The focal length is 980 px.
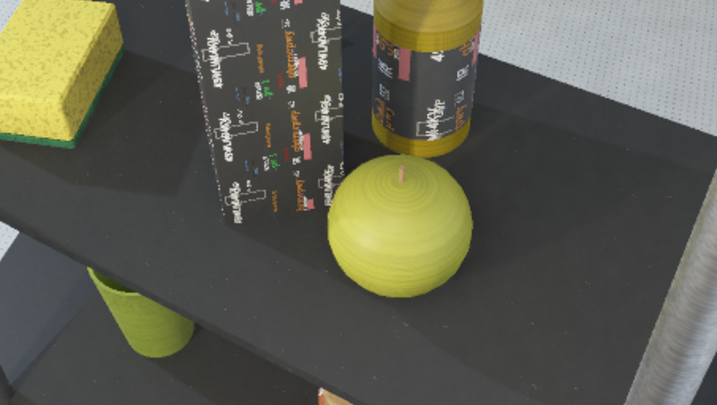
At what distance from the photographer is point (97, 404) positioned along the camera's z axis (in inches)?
32.53

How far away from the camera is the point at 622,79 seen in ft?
6.678

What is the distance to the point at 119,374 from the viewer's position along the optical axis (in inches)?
33.27

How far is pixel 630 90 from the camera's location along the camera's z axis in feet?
6.606

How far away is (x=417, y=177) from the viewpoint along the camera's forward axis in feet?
1.614

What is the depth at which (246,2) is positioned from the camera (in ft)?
1.470

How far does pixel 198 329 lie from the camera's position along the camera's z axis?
34.43 inches

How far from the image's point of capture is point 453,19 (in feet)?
1.714
